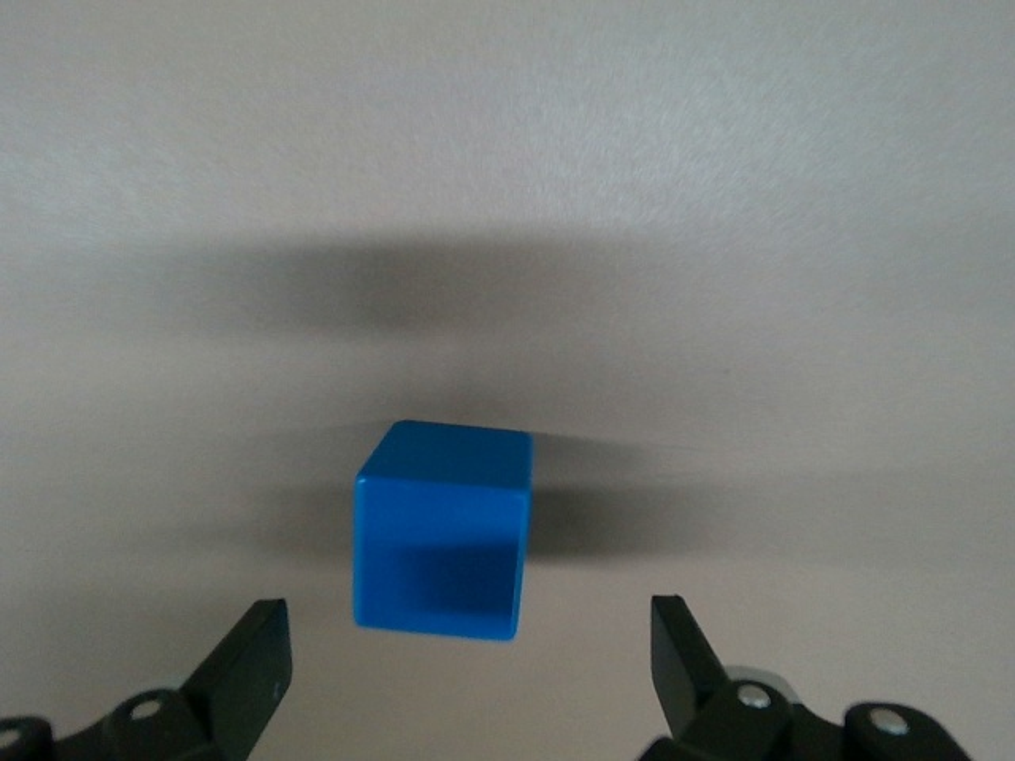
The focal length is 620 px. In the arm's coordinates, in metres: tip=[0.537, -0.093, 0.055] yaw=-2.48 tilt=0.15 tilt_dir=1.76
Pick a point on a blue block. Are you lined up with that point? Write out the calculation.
Blue block: pixel (441, 490)
Spot straight below the gripper: (479, 567)
Gap right in the image ≈ -0.011 m
Gap up in the image ≈ 0.025 m
Image right, in the arm's axes = (cos(yaw), sin(yaw)) = (cos(-2.48), sin(-2.48)) = (-0.789, -0.614)
Image up, in the arm's axes = (-sin(yaw), cos(yaw)) = (0.614, -0.789)
Move = gap right × image right + gap up × image up = -0.011 × (-0.789, -0.614) + 0.025 × (0.614, -0.789) = (0.024, -0.013) m
New position = tip + move = (0.537, -0.093) + (0.024, -0.013) = (0.561, -0.106) m
Distance to move = √(0.024² + (-0.013)²) = 0.027 m
Lined up (within 0.02 m)? 0.027 ≥ 0.02, so no
